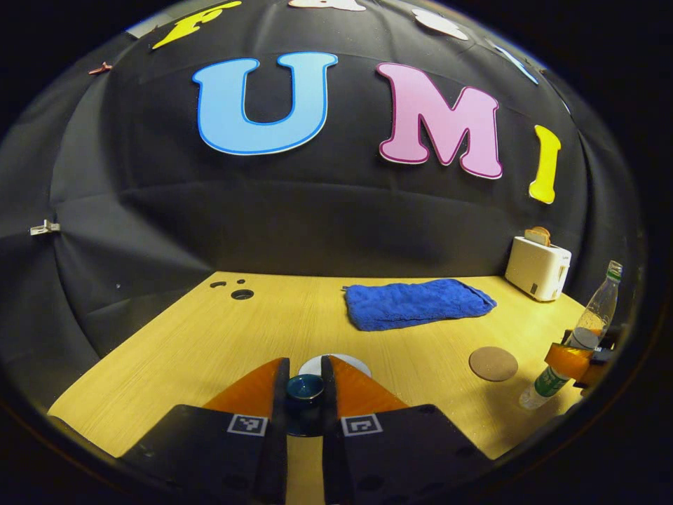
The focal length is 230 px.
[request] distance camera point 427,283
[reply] approx. 0.534m
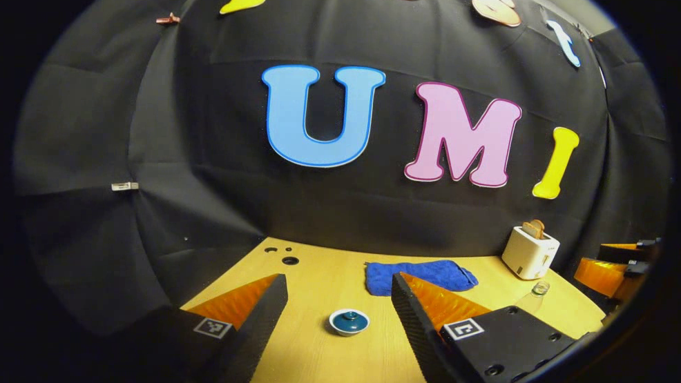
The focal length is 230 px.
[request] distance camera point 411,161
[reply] approx. 0.579m
